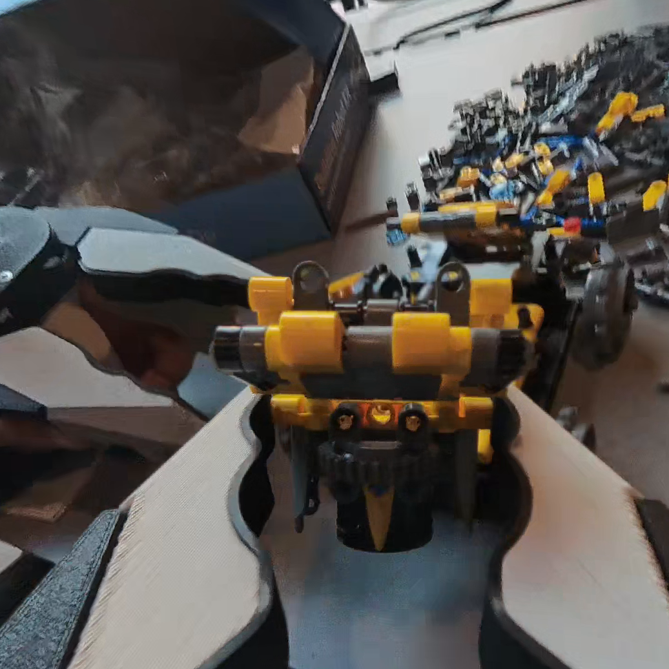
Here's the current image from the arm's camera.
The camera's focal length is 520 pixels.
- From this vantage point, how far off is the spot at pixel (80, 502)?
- Approx. 29.3 cm.
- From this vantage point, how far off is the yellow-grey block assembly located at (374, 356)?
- Approx. 10.6 cm.
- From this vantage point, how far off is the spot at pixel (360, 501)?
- Approx. 12.7 cm.
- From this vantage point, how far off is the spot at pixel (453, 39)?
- Approx. 58.1 cm.
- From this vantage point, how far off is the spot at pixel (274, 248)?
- Approx. 41.2 cm.
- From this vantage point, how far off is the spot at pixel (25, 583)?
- Approx. 35.3 cm.
